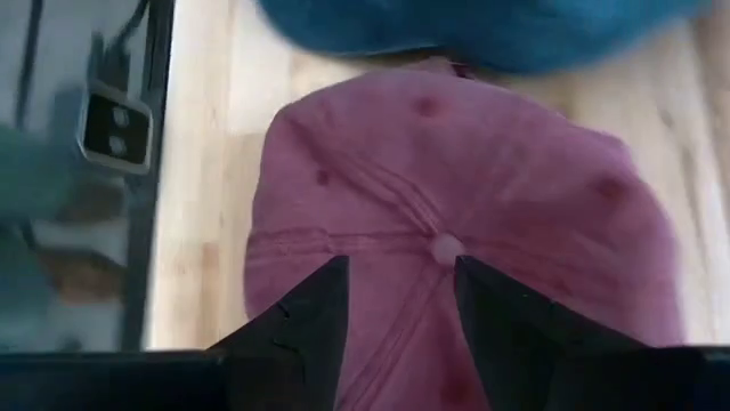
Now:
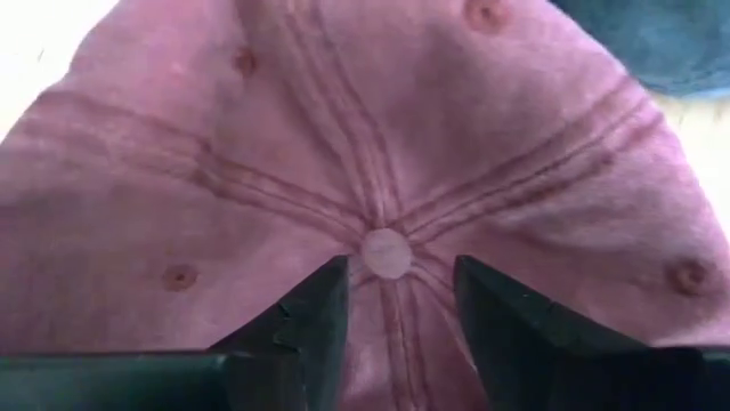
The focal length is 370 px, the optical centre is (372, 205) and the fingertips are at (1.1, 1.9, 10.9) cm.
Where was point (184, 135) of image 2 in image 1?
[312, 230]
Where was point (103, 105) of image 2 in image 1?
[274, 232]
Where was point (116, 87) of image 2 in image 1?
[276, 221]
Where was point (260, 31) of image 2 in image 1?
[325, 159]
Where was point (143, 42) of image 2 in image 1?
[278, 196]
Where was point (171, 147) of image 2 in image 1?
[309, 239]
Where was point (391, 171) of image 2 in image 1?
[428, 201]
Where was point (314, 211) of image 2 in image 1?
[395, 243]
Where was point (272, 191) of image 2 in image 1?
[365, 242]
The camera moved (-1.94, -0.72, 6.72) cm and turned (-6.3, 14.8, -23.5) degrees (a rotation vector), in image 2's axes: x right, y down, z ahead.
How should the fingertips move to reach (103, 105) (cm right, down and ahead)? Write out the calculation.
Match in image 1: (274, 232)
Lens distortion: small
Without the rotation = (274, 232) rotated by (6.3, -14.8, 23.5) degrees = (169, 126)
Disparity in x = 169 − 103 = 66 px
Pixels from centre = 169 − 372 = -203 px
Depth = (focal length × move right − pixels from centre × move ahead) ÷ disparity = (370 × (-1.94) − (-203) × 6.72) ÷ 66 = (-717.8 − (-1364.16)) ÷ 66 = 646.36 ÷ 66 = 9.8 cm
Right of the camera = (x − centre x) × depth ÷ focal length = (103 − 372) × 9.8 ÷ 370 = -7.1 cm
Down from the camera = (y − centre y) × depth ÷ focal length = (105 − 205) × 9.8 ÷ 370 = -2.6 cm
Offset = (right, down, depth) − fingertips = (-7.1, -2.6, 9.8) − (1.1, 1.9, 10.9) = (-8.2, -4.5, -1.1) cm
Between the fingers? no
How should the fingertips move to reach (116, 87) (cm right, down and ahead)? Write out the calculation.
Match in image 1: (276, 221)
Lens distortion: small
Without the rotation = (276, 221) rotated by (6.3, -14.8, 23.5) degrees = (176, 115)
Disparity in x = 176 − 116 = 60 px
Pixels from centre = 176 − 372 = -196 px
Depth = (focal length × move right − pixels from centre × move ahead) ÷ disparity = (370 × (-1.94) − (-196) × 6.72) ÷ 60 = (-717.8 − (-1317.12)) ÷ 60 = 599.32 ÷ 60 = 10.0 cm
Right of the camera = (x − centre x) × depth ÷ focal length = (116 − 372) × 10.0 ÷ 370 = -6.9 cm
Down from the camera = (y − centre y) × depth ÷ focal length = (87 − 205) × 10.0 ÷ 370 = -3.2 cm
Offset = (right, down, depth) − fingertips = (-6.9, -3.2, 10.0) − (1.1, 1.9, 10.9) = (-8.0, -5.1, -0.9) cm
Between the fingers? no
